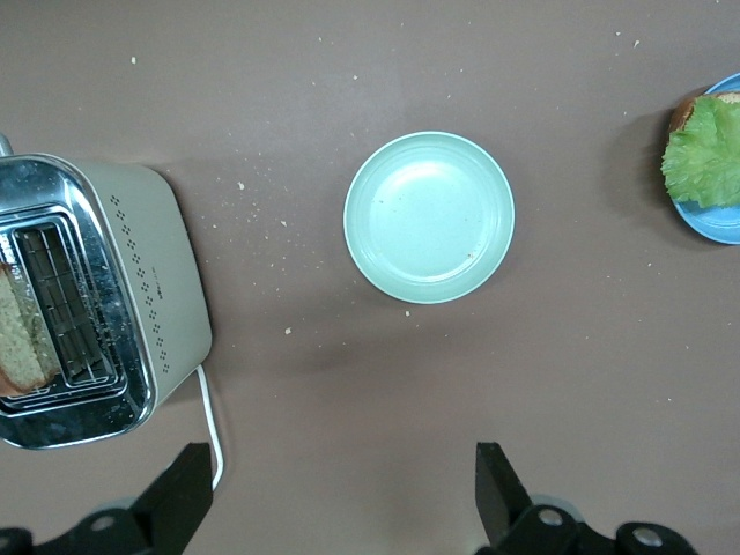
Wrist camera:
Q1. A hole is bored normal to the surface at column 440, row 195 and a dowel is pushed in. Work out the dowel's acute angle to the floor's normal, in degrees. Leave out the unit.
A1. 3

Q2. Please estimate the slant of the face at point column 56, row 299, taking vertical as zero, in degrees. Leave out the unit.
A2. 56

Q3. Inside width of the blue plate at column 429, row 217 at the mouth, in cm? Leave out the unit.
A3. 18.7

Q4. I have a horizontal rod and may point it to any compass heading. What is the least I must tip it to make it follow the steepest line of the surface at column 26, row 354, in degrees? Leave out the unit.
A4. 86

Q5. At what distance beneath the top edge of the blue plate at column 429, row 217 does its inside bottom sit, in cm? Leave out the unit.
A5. 1.6

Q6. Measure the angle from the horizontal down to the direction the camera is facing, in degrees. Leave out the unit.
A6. 79

